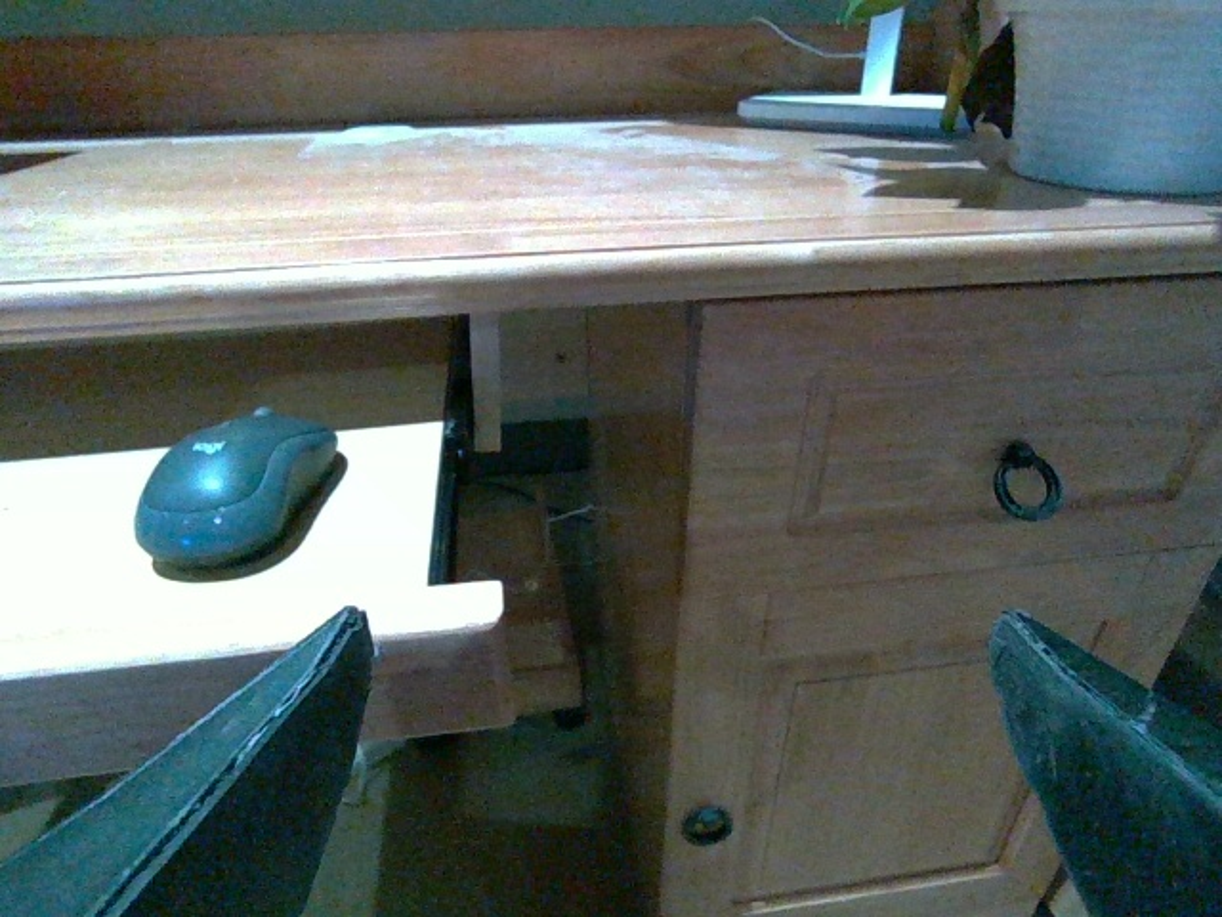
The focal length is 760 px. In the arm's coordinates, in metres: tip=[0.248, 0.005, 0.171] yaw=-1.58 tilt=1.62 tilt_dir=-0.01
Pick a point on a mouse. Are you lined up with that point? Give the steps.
Mouse: pixel (235, 490)
Where the gripper would land, going straight down: (670, 767)
Gap right in the image ≈ -0.145 m
Gap up in the image ≈ 0.157 m
Image right, in the arm's axes = (cos(yaw), sin(yaw)) = (cos(-1.58), sin(-1.58)) = (-0.009, -1.000)
Image up, in the arm's axes = (-sin(yaw), cos(yaw)) = (1.000, -0.009)
Move = gap right × image right + gap up × image up = -0.145 × (-0.009, -1.000) + 0.157 × (1.000, -0.009) = (0.158, 0.144) m
Goal = tip + move = (0.248, 0.005) + (0.158, 0.144) = (0.406, 0.149) m
Length of the move = √(0.158² + 0.144²) = 0.214 m
Lined up (within 0.02 m)? 0.214 ≥ 0.02, so no
